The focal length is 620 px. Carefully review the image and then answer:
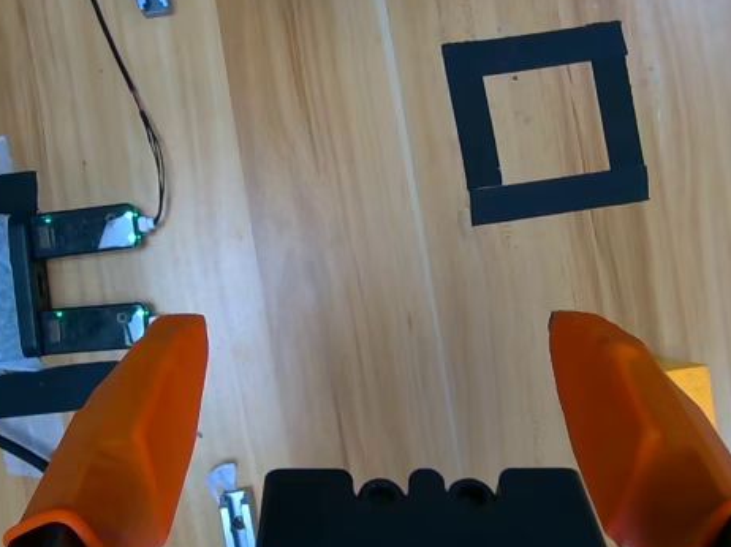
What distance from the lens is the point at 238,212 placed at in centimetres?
33.5

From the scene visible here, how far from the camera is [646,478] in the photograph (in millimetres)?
105

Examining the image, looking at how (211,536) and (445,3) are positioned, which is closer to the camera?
(211,536)

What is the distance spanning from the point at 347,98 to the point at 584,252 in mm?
156

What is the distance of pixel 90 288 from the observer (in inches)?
12.93

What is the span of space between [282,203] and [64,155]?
0.12m

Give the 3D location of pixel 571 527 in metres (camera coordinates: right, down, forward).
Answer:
(0.025, 0.031, 0.074)

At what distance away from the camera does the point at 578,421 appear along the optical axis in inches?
5.23

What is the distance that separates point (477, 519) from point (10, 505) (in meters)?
0.33

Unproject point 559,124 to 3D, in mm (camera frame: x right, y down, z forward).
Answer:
(108, -83, 350)

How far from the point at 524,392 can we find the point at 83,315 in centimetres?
24.0

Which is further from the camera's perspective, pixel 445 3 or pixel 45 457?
pixel 445 3

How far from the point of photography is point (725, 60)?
358 mm

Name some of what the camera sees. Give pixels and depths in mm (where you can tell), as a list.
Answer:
- yellow cube (689, 383)
- square (557, 195): 348 mm

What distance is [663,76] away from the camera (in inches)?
13.97

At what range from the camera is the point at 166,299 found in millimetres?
331

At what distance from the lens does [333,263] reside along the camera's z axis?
13.30 inches
